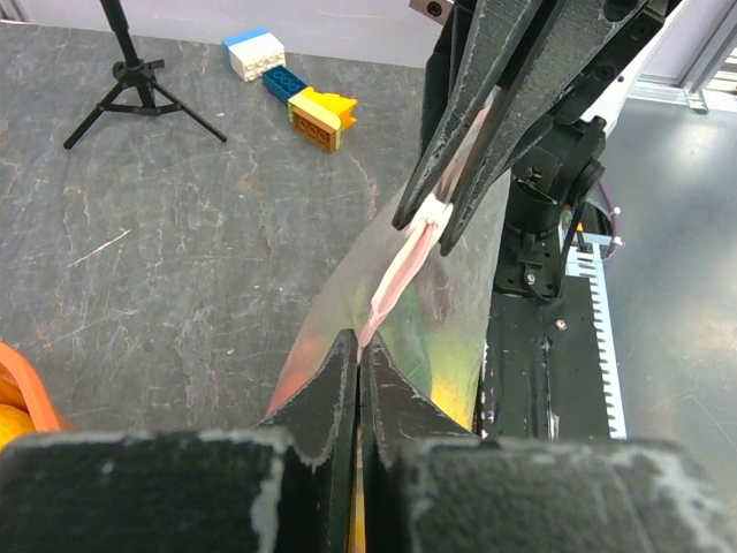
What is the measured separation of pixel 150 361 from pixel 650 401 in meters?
0.46

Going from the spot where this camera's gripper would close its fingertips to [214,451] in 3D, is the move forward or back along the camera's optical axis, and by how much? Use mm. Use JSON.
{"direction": "back", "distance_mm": 115}

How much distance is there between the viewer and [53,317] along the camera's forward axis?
0.47 m

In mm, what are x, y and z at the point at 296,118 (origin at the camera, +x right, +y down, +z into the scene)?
(-89, -194, 610)

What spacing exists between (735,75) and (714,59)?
9.7 cm

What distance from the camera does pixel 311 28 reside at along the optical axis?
0.71 metres

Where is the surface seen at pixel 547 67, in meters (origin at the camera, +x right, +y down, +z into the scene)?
(0.048, -0.056, 0.134)

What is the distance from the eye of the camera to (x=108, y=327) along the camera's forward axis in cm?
46.4

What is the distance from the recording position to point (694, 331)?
493 millimetres

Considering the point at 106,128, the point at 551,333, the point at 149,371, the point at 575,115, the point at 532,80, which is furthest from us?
the point at 106,128

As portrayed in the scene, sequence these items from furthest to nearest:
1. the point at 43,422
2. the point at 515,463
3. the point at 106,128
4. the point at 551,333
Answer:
the point at 106,128
the point at 551,333
the point at 43,422
the point at 515,463

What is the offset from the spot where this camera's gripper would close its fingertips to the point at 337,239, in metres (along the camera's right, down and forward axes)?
(-0.030, -0.059, 0.385)

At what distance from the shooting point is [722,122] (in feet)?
2.21

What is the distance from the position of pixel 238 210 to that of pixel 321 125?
0.467 feet

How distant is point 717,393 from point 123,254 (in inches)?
23.34

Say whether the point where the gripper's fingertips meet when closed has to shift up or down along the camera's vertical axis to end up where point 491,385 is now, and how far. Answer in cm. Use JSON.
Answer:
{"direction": "down", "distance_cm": 8.0}

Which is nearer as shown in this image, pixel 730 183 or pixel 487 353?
pixel 487 353

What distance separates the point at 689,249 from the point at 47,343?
2.180ft

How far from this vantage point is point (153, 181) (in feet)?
1.86

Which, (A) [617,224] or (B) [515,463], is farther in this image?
(A) [617,224]

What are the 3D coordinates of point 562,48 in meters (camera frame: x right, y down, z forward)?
(0.051, -0.060, 0.132)

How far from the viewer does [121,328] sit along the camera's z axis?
18.28 inches

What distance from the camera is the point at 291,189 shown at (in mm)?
570

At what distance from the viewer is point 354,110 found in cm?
65.2

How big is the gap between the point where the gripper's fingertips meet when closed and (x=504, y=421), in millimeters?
329

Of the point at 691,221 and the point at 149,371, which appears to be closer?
the point at 149,371

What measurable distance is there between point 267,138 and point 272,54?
5.39 inches
